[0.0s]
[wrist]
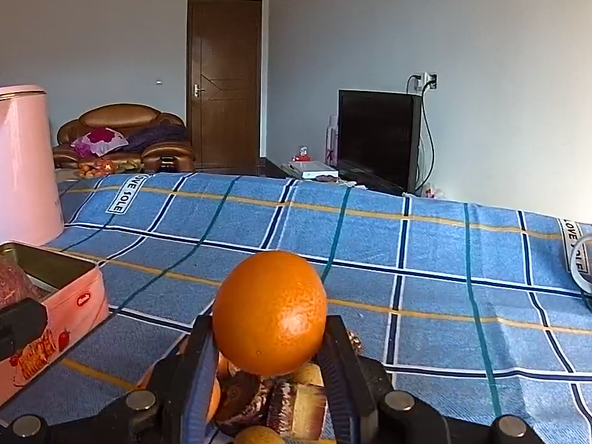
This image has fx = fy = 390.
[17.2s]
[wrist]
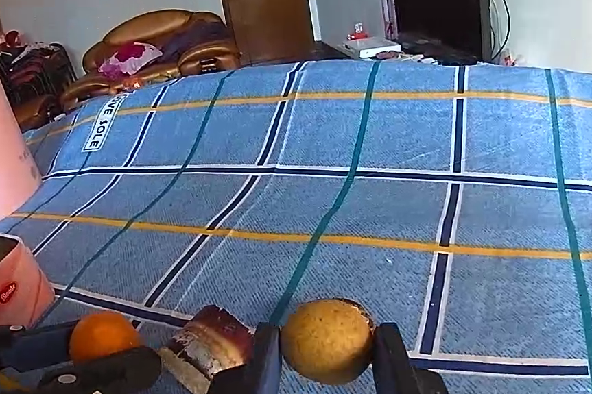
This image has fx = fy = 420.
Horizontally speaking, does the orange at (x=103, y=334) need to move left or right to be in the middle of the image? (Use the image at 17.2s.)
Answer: Right
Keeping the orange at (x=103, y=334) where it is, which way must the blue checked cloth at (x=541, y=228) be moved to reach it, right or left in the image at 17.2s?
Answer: Left
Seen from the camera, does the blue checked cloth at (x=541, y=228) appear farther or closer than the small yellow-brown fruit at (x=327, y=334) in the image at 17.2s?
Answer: Farther
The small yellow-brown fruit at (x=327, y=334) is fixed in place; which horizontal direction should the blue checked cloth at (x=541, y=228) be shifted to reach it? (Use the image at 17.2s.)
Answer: Left
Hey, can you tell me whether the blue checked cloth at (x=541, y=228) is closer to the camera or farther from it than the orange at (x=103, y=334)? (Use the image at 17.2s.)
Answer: Farther
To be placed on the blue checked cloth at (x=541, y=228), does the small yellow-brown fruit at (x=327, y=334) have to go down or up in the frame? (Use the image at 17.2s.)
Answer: Up
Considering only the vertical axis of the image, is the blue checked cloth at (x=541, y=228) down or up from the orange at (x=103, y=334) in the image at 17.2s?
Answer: Up
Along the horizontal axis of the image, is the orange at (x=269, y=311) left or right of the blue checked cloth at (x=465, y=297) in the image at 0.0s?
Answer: Left
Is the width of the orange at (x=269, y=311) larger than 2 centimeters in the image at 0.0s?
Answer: Yes
